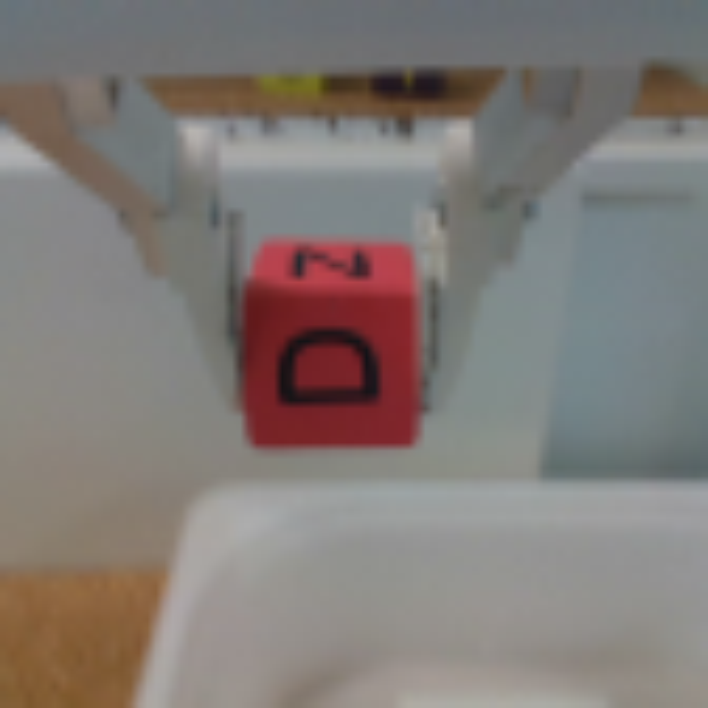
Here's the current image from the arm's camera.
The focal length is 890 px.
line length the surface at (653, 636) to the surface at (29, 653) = 0.304m
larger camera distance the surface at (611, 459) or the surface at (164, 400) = The surface at (611, 459)
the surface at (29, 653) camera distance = 0.446m
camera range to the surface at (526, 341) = 0.445m
